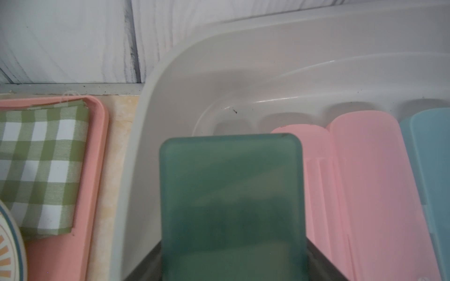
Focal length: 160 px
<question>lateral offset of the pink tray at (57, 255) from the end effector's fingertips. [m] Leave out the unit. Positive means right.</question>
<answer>-0.210</answer>
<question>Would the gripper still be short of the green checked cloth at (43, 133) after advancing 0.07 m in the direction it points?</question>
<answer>yep</answer>
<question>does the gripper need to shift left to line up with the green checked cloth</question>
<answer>yep</answer>
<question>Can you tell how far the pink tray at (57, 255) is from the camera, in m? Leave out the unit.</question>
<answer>0.190</answer>
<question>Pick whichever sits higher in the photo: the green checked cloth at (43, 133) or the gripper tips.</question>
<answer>the green checked cloth at (43, 133)</answer>
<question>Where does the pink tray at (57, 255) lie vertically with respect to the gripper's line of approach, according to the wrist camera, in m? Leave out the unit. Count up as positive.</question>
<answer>-0.106</answer>
